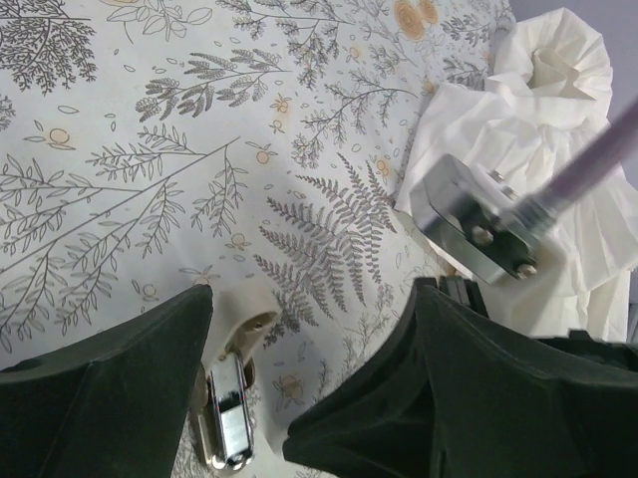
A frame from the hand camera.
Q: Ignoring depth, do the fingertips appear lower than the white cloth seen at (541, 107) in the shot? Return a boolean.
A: True.
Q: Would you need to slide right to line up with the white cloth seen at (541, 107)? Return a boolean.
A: True
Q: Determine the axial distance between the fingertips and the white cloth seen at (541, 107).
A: That'd be 273 mm.
